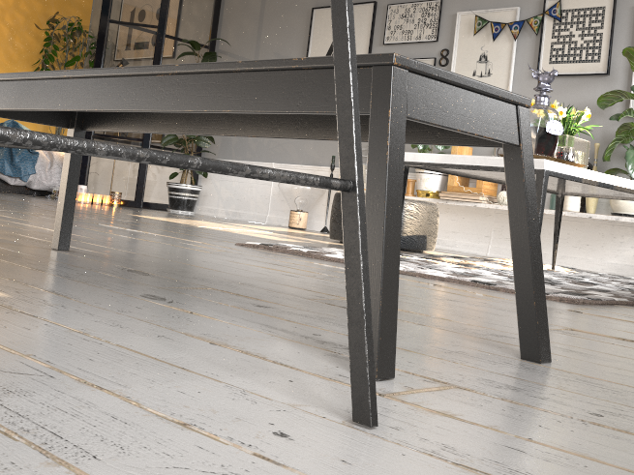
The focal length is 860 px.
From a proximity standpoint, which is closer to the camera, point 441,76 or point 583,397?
point 583,397

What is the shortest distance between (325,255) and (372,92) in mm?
2451

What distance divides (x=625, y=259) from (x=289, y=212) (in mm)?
3350

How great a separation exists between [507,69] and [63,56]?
6.41m

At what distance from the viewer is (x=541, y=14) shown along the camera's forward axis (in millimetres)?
6323

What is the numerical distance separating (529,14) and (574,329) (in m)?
4.87

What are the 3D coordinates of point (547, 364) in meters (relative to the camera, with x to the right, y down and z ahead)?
(0.39, 0.21, 1.48)

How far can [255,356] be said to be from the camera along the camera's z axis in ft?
4.10

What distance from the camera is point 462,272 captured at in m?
3.68

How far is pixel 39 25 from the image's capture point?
10501 millimetres

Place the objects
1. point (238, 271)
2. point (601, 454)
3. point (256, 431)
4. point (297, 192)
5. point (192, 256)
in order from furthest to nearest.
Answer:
1. point (297, 192)
2. point (192, 256)
3. point (238, 271)
4. point (601, 454)
5. point (256, 431)

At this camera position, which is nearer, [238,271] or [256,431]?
[256,431]

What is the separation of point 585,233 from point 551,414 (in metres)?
5.24

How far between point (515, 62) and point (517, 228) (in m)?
5.34

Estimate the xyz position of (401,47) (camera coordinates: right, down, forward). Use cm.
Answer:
(73, -165, 733)

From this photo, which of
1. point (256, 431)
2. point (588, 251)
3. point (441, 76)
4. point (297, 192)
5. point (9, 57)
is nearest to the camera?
point (256, 431)

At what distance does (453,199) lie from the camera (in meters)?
6.47

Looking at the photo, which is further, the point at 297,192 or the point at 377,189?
the point at 297,192

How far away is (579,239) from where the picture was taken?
6.09 meters

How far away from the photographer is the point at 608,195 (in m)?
4.48

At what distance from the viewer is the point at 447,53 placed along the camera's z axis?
6957mm

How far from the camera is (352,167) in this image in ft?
3.09

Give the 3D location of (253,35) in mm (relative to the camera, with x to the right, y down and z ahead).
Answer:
(-663, -2090, 8721)
